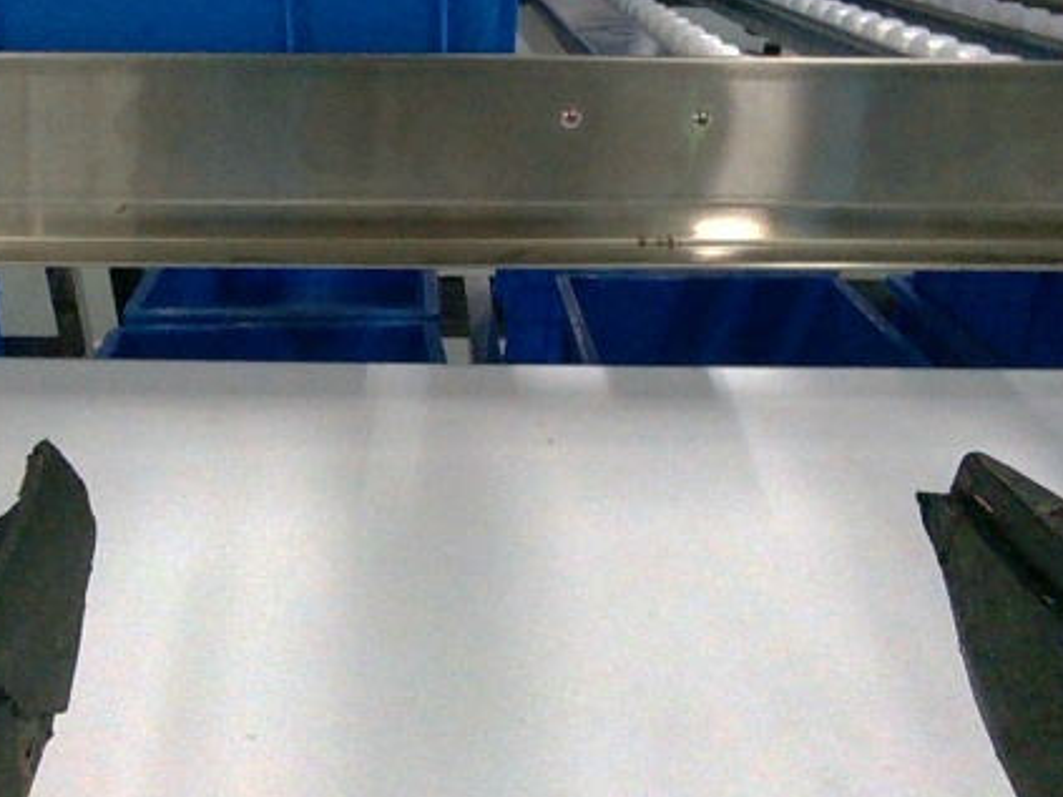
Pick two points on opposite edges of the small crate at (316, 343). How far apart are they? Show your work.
Actual span ≈ 35.0 cm
Opposite edges: (104, 343), (441, 343)
Span in the image = 441 - 104 = 337 px
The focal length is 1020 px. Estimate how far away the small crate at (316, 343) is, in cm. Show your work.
Depth = focal length · actual span / span in the image = 1020 · 35.0 / 337 = 105.9 cm
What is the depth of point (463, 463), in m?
0.48
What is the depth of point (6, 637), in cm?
8.1
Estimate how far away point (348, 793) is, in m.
0.34
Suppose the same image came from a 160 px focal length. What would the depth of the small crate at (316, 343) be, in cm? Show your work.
Depth = focal length · actual span / span in the image = 160 · 35.0 / 337 = 16.6 cm
